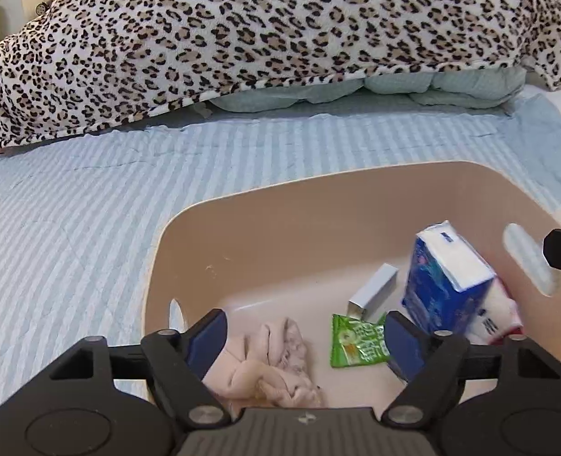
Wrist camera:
- Point to the green packet.
= column 357, row 340
- Which is nearest the camera out of the pink cloth and pixel column 446, row 19?
= pink cloth
- At which pixel can you see a small white box, and how far away, in inches?
= column 373, row 290, 11.0 inches
